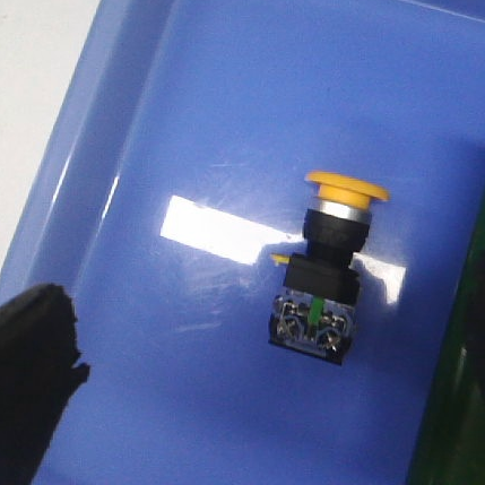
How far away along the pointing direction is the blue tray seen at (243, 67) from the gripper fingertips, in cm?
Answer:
About 19 cm.
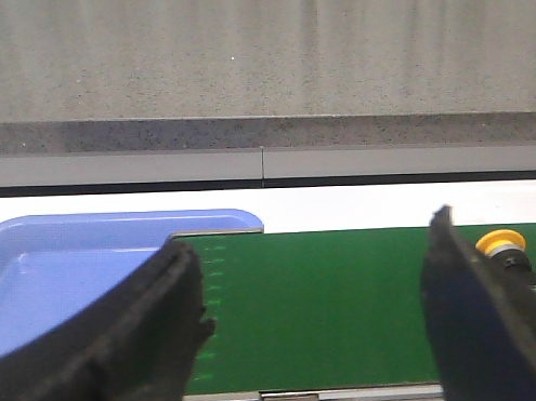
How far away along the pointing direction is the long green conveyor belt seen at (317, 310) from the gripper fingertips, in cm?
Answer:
About 21 cm.
